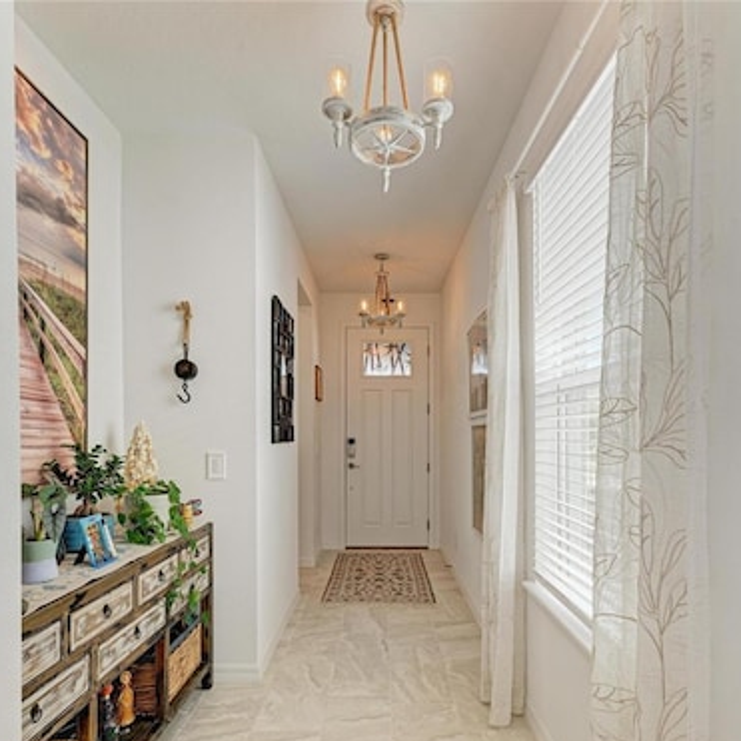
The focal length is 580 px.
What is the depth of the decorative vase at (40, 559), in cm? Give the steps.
Edges: (40, 540), (40, 584)
Physical size ≈ 12.5 cm
Size in pixels = 584 - 540 = 44 px
Depth = focal length * physical size / size in pixels = 580 * 12.5 / 44 = 164.8 cm
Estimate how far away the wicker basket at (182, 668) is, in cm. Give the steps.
Edges: (198, 624), (168, 701)
Physical size ≈ 34.5 cm
Size in pixels = sqrt((198 - 168)^2 + (701 - 624)^2) = 83 px
Depth = focal length * physical size / size in pixels = 580 * 34.5 / 83 = 241.1 cm
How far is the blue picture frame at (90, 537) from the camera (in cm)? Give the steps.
Edges: (63, 540), (113, 540)
Physical size ≈ 16.9 cm
Size in pixels = 113 - 63 = 50 px
Depth = focal length * physical size / size in pixels = 580 * 16.9 / 50 = 196.0 cm
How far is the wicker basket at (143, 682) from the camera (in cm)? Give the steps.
Edges: (147, 651), (153, 717)
Physical size ≈ 25.5 cm
Size in pixels = sqrt((153 - 147)^2 + (717 - 651)^2) = 66 px
Depth = focal length * physical size / size in pixels = 580 * 25.5 / 66 = 224.1 cm
